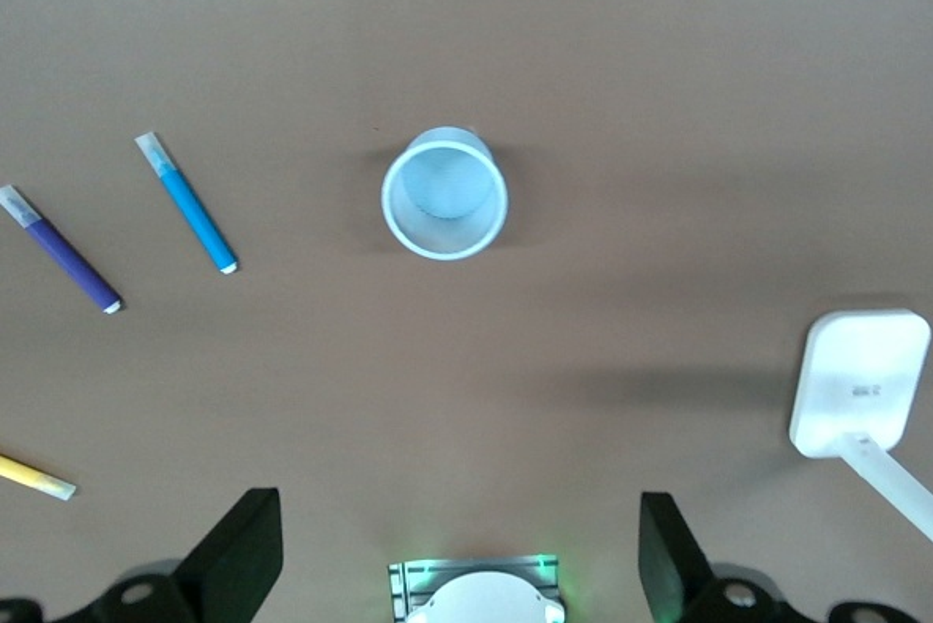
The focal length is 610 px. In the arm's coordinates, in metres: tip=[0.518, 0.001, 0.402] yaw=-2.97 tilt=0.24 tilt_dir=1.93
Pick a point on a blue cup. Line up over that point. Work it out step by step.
Blue cup: at (445, 193)
Going straight down, the gripper lands at: (469, 196)
Error right in the picture ≈ -0.022 m
Error up in the picture ≈ 0.003 m
Picture right, in the arm's axes = (cos(yaw), sin(yaw)) = (cos(-2.97), sin(-2.97)) = (-0.985, -0.171)
Picture up, in the arm's axes = (-sin(yaw), cos(yaw)) = (0.171, -0.985)
Move = error right × picture right + error up × picture up = -0.022 × (-0.985, -0.171) + 0.003 × (0.171, -0.985) = (0.022, 0.001) m
Goal = tip + move = (0.518, 0.001) + (0.022, 0.001) = (0.540, 0.002) m
Distance to move = √(0.022² + 0.001²) = 0.022 m
Already lined up (within 0.02 m)? 0.022 ≥ 0.02, so no
